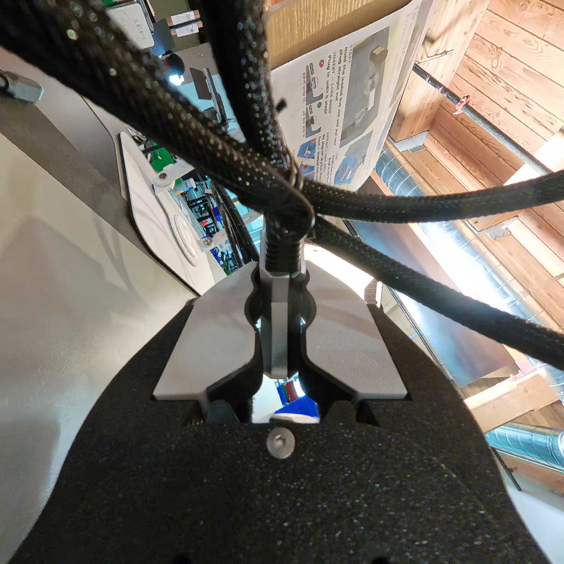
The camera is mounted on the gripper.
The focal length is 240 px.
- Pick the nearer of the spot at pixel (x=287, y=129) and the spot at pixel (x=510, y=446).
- the spot at pixel (x=287, y=129)
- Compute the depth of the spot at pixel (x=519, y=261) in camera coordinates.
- 204.5 centimetres
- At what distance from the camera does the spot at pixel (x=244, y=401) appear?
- 7.6 centimetres
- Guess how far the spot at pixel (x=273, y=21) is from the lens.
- 20.9 centimetres
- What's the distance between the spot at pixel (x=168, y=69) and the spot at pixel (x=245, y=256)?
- 431.1 centimetres
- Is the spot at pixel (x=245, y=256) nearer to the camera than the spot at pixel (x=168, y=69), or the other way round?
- the spot at pixel (x=245, y=256)
